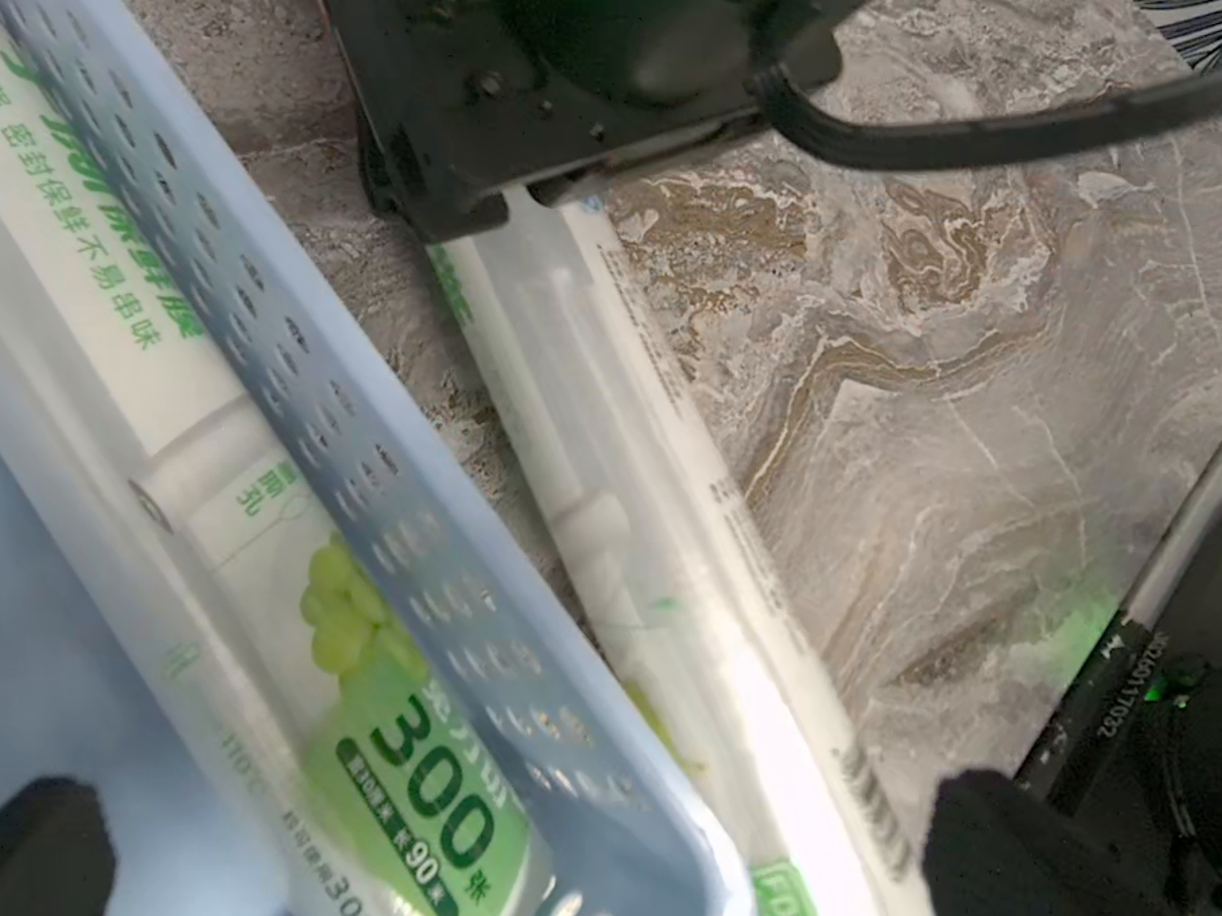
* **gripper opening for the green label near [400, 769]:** 0.03 m
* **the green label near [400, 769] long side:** 0.05 m
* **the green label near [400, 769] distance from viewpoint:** 0.18 m
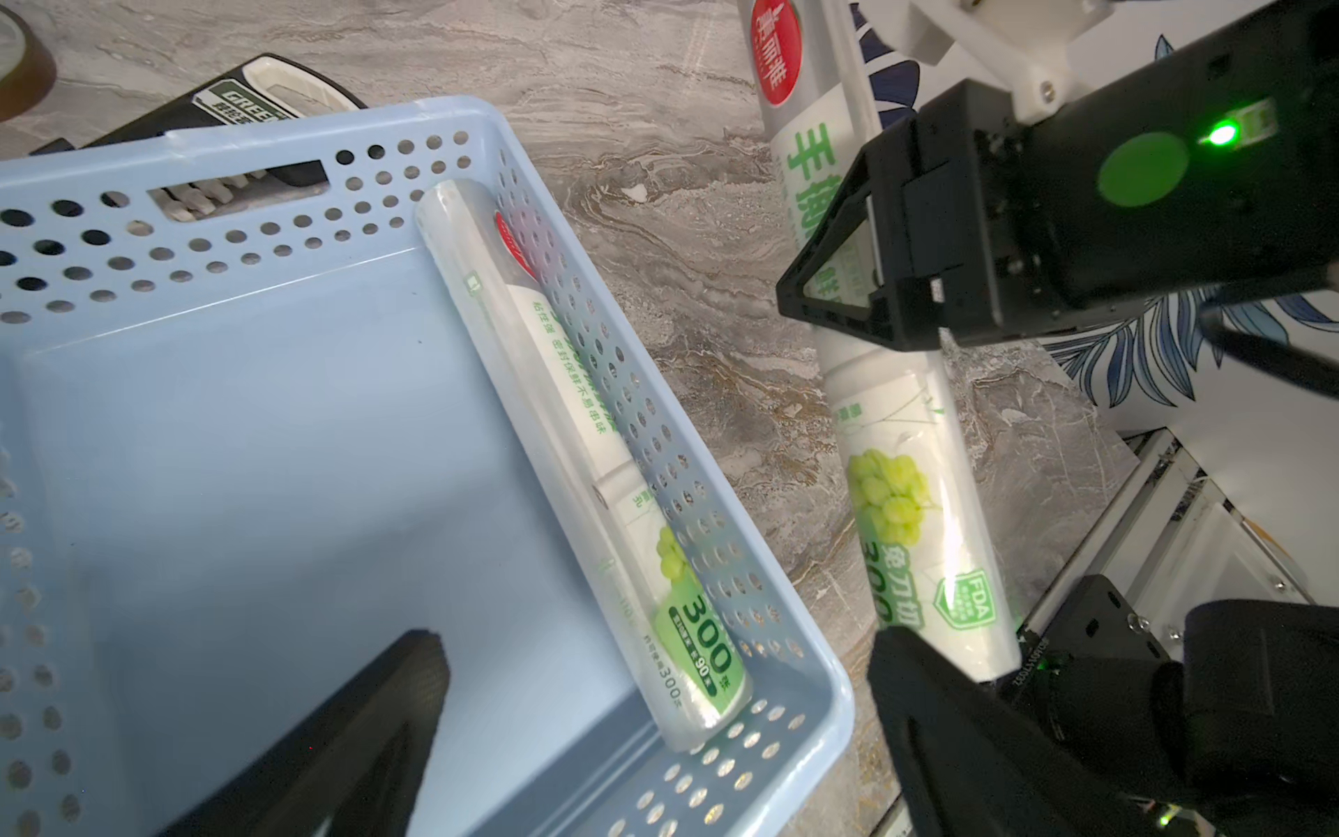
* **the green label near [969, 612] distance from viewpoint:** 0.18 m
